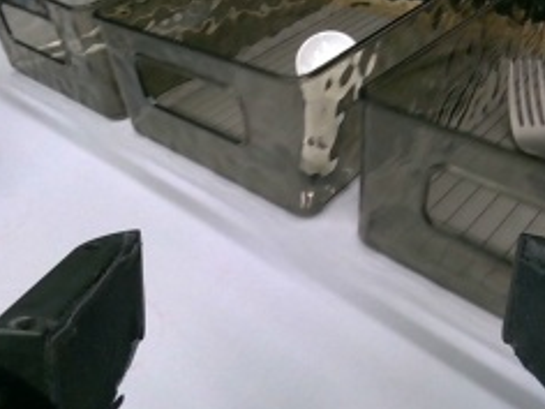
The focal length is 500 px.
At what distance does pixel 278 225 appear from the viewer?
244mm

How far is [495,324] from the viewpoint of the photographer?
0.627 feet

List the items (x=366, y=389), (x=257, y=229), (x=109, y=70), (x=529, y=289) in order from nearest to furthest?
(x=529, y=289)
(x=366, y=389)
(x=257, y=229)
(x=109, y=70)

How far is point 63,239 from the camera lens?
10.00 inches

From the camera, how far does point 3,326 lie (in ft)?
0.21

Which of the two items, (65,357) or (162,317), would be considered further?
(162,317)

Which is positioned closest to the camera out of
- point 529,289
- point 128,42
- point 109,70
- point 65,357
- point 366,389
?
point 65,357

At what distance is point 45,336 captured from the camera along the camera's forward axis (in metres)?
0.06

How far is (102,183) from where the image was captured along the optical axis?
28.5 cm

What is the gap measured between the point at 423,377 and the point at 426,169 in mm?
75

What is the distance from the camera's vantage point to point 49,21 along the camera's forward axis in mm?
317

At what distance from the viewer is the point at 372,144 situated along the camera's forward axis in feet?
0.63

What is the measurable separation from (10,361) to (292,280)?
0.528 ft

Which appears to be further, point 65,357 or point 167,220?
point 167,220

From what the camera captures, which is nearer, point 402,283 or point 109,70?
point 402,283

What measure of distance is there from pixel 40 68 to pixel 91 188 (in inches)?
5.65

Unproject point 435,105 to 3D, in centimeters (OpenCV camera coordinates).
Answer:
(7.8, -4.7, 24.1)

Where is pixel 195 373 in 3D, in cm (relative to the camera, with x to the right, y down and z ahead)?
(-3.0, 6.5, 18.9)

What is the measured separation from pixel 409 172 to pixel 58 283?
0.14m

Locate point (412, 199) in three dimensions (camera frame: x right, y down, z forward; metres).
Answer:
(0.054, -0.002, 0.195)

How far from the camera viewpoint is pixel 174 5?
0.33 meters

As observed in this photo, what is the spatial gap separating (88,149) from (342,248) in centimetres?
17.8

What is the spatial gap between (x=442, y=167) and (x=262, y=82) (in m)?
0.08
